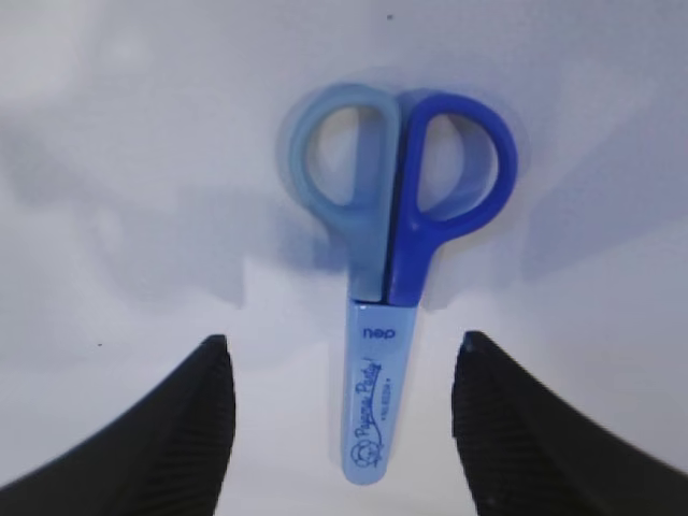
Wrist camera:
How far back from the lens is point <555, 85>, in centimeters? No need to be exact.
approx. 12 cm
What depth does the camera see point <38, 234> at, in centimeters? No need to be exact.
approx. 14 cm
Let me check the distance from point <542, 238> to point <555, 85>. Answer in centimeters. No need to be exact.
approx. 4 cm
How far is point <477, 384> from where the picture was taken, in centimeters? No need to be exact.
approx. 10 cm
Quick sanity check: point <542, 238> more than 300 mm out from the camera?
no
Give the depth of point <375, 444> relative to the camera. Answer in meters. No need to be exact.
approx. 0.16 m
